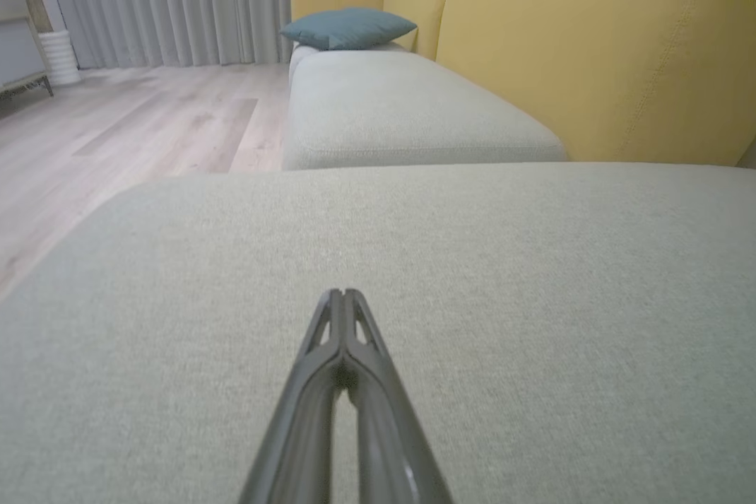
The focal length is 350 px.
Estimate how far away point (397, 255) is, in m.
0.296
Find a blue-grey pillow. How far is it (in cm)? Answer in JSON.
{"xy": [349, 29], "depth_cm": 146.9}
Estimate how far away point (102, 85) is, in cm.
254.7
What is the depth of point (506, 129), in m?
0.668
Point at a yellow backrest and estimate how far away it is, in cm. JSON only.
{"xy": [653, 78], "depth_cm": 54.3}
